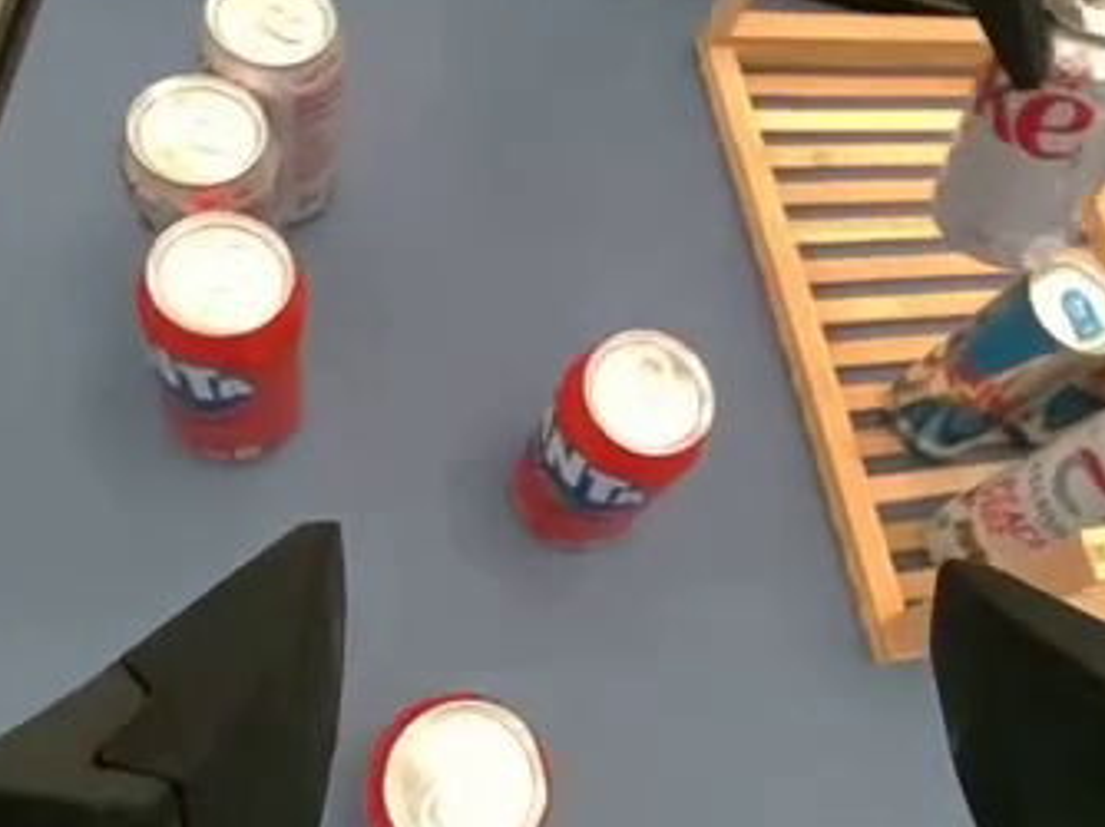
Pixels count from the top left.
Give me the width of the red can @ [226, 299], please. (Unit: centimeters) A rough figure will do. 6 centimeters
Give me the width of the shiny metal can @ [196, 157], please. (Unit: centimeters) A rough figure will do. 6 centimeters
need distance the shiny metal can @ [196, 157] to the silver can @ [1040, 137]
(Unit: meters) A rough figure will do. 0.33 meters
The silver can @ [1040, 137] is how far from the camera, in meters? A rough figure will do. 0.43 meters
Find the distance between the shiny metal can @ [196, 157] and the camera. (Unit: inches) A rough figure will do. 17 inches
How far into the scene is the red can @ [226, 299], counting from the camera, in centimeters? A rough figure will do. 40 centimeters
